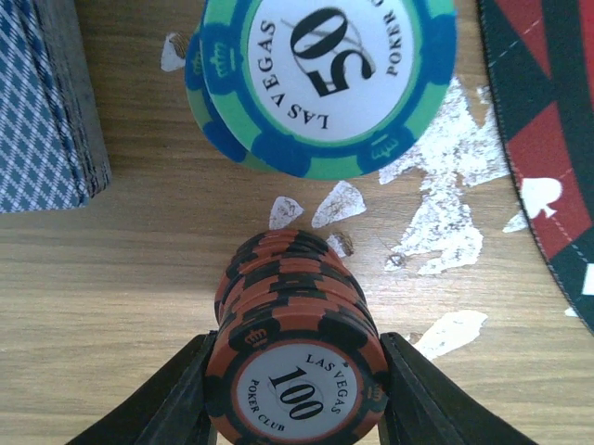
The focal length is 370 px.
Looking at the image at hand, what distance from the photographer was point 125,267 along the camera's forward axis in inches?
4.46

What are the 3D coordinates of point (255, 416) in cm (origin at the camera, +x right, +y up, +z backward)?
(-0.9, -4.1, -7.8)

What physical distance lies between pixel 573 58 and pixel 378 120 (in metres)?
0.08

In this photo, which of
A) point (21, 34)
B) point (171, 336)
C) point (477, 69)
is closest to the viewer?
point (21, 34)

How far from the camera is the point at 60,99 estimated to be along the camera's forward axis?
7.4cm

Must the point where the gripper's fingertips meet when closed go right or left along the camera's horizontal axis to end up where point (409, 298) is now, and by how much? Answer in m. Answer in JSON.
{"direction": "right", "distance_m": 0.038}

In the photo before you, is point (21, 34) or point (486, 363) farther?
point (486, 363)

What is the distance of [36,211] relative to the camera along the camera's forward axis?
0.11 m

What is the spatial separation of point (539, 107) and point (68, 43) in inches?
4.79

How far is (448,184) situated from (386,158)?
5.8cm

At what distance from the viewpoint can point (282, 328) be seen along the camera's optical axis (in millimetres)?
72

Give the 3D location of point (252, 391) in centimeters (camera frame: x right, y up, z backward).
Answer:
(-0.9, -3.5, -7.6)

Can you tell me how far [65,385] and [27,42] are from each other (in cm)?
11.2

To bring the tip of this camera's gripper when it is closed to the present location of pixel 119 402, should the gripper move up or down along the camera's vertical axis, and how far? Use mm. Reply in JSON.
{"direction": "down", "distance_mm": 29}

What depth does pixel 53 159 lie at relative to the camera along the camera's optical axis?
0.08 metres

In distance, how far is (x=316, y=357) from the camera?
0.243 feet

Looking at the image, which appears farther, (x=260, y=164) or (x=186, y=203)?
(x=186, y=203)

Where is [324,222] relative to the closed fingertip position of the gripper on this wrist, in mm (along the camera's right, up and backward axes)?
(8, 36, -17)

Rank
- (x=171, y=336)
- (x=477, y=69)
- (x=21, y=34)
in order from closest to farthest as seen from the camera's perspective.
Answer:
(x=21, y=34) → (x=477, y=69) → (x=171, y=336)

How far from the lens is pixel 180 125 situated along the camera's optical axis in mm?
101

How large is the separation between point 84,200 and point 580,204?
0.14m

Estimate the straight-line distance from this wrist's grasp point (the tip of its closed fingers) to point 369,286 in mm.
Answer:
38

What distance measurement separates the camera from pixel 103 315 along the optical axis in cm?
11.8

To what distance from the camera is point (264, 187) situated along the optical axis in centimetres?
10.8

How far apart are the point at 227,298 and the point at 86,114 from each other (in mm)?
56

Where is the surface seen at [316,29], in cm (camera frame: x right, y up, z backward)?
(0.3, 3.0, -5.6)

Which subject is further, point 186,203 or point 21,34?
point 186,203
